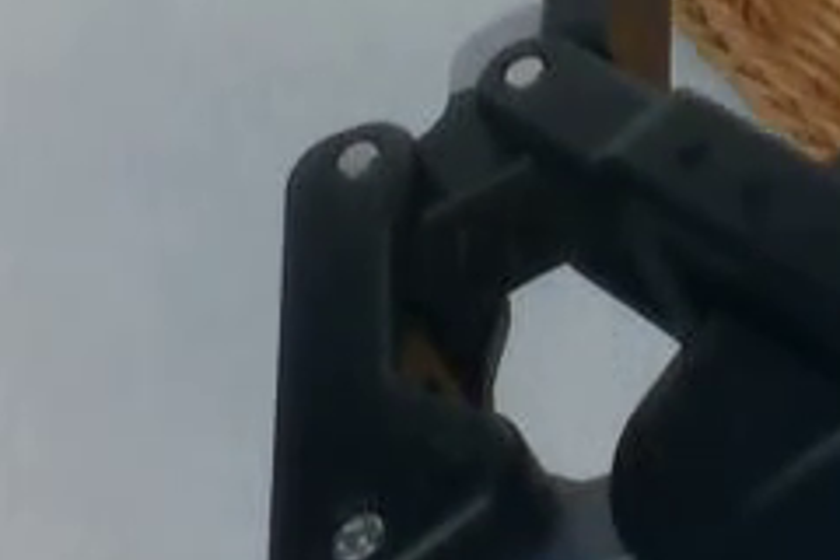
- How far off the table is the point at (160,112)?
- 0.000 m
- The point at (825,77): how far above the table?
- 0.055 m
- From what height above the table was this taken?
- 0.431 m
